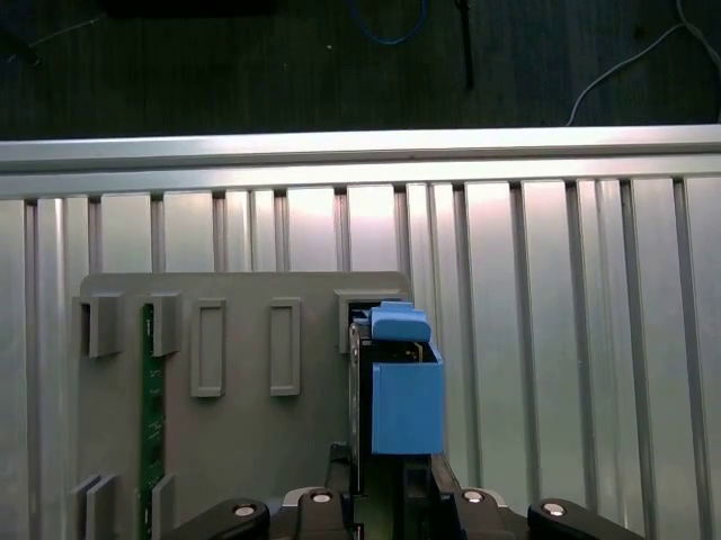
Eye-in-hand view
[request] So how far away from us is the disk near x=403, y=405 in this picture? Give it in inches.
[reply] 4.8
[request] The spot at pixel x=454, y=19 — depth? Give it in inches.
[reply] 45.7
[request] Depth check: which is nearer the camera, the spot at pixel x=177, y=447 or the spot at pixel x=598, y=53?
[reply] spot at pixel x=177, y=447
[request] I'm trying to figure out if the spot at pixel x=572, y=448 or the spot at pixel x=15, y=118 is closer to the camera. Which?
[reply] spot at pixel x=572, y=448
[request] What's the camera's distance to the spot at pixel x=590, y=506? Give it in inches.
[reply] 11.7
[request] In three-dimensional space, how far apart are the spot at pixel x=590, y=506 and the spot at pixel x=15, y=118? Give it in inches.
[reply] 53.7
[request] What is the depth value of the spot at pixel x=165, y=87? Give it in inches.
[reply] 42.8
